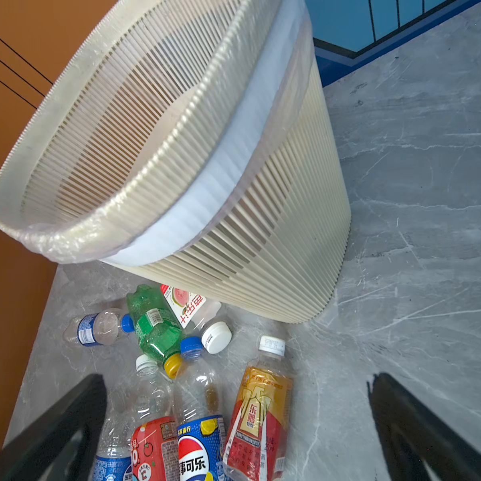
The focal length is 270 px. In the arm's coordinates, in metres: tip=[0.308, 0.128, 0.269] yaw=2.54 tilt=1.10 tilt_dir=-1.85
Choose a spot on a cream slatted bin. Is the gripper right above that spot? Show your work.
Cream slatted bin: pixel (170, 171)
Spot straight below the gripper: (363, 398)
Offset right in the image ≈ -0.007 m
Offset up in the image ≈ 0.070 m
Image right, in the arm's axes = (cos(yaw), sin(yaw)) = (cos(2.54), sin(2.54)) = (-0.824, 0.566)
Image up, in the arm's axes = (-sin(yaw), cos(yaw)) = (-0.566, -0.824)
Move = offset right × image right + offset up × image up = -0.007 × (-0.824, 0.566) + 0.070 × (-0.566, -0.824) = (-0.034, -0.062) m
Goal = tip + move = (0.308, 0.128) + (-0.034, -0.062) = (0.274, 0.066) m
Distance to move = √((-0.034)² + (-0.062)²) = 0.071 m
Lined up (within 0.02 m)? 0.071 ≥ 0.02, so no
